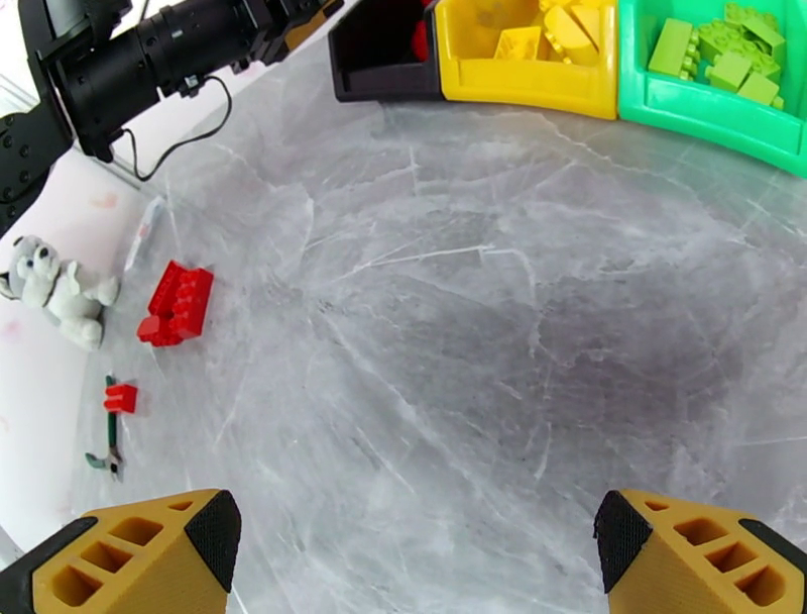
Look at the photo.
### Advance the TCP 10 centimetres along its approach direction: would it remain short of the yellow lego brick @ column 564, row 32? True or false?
true

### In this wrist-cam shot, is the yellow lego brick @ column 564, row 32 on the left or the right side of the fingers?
To line up with the yellow lego brick @ column 564, row 32, the gripper must shift right.

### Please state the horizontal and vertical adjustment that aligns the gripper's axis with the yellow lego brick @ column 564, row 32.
The in-plane displacement from the gripper axis to the yellow lego brick @ column 564, row 32 amounts to 9.6 centimetres to the right and 14.5 centimetres up.

